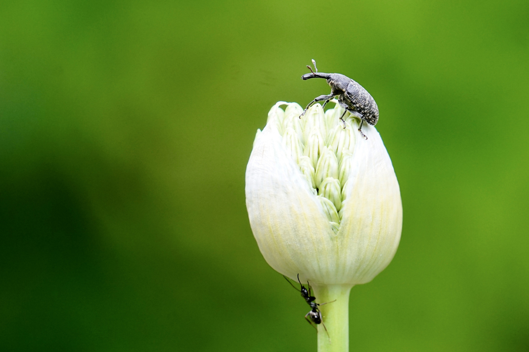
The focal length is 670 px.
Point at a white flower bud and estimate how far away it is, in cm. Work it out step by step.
Location: (339, 205)
Opposite edges: (280, 102), (358, 282)
Span in the image = √((358 − 280)² + (282 − 102)²) = 196 px
Real span ≈ 2.7 cm
Depth = focal length × real span ÷ span in the image = 670 × 2.7 ÷ 196 = 9.2 cm
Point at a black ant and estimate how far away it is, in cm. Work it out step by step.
Location: (313, 305)
Opposite edges: (297, 274), (329, 341)
Span in the image = √((329 − 297)² + (341 − 274)²) = 74 px
Real span ≈ 1.1 cm
Depth = focal length × real span ÷ span in the image = 670 × 1.1 ÷ 74 = 10.0 cm
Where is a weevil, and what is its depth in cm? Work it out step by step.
Location: (346, 96)
Opposite edges: (307, 66), (377, 119)
Span in the image = √((377 − 307)² + (119 − 66)²) = 88 px
Real span ≈ 1.3 cm
Depth = focal length × real span ÷ span in the image = 670 × 1.3 ÷ 88 = 9.9 cm
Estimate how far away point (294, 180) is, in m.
0.092
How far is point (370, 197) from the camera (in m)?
0.092
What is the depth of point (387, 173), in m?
0.094
